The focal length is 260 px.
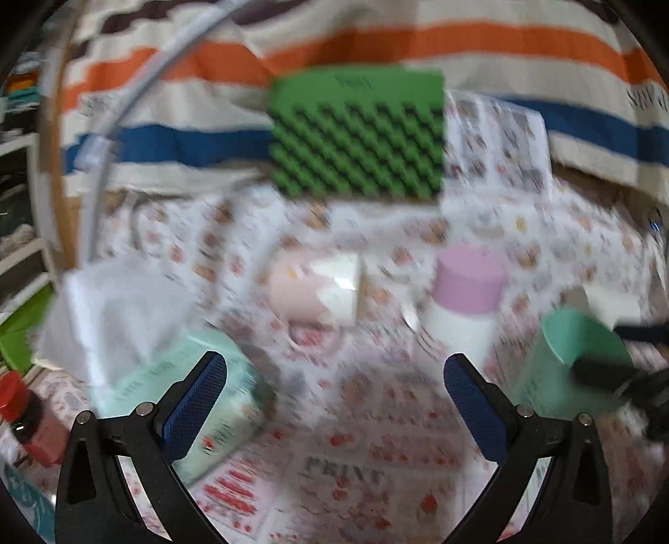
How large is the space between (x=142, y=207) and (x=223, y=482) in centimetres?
40.3

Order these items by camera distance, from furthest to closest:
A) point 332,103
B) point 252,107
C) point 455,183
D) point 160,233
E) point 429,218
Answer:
point 160,233 > point 455,183 > point 252,107 > point 429,218 > point 332,103

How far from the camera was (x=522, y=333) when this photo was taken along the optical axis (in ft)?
0.81

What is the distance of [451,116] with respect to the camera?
11.50 inches

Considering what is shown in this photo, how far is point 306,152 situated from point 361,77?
94mm

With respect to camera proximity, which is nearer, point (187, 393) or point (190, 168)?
point (187, 393)

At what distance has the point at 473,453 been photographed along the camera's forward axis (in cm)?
13.5

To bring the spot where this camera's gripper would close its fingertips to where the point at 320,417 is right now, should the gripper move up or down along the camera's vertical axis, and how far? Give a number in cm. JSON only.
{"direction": "down", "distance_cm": 7.2}

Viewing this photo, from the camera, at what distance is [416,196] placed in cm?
23.3

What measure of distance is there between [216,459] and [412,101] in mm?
324

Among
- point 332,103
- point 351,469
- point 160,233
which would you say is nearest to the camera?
point 351,469

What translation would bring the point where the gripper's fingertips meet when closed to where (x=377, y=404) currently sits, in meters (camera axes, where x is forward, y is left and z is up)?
(0.059, -0.037, -0.066)

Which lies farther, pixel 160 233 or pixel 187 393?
pixel 160 233

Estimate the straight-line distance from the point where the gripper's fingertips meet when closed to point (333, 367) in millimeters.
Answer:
110

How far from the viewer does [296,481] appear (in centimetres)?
12.9

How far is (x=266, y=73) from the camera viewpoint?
24.9 cm

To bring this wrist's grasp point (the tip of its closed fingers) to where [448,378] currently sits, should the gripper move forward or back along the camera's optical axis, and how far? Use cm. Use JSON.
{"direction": "back", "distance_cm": 3.0}

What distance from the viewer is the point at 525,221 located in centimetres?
22.8

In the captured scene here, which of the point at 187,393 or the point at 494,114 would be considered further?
the point at 494,114

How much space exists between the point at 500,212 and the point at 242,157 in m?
0.33

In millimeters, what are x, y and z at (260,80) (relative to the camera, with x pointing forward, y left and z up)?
(251, 94, 259)

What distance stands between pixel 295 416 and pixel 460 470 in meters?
0.13

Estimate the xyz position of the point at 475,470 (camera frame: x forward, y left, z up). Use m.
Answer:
(0.121, -0.100, -0.134)

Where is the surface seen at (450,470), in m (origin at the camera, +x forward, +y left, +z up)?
(0.127, -0.081, -0.131)

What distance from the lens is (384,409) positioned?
184 millimetres

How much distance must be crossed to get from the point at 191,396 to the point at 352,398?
0.15m

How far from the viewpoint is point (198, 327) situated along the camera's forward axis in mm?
170
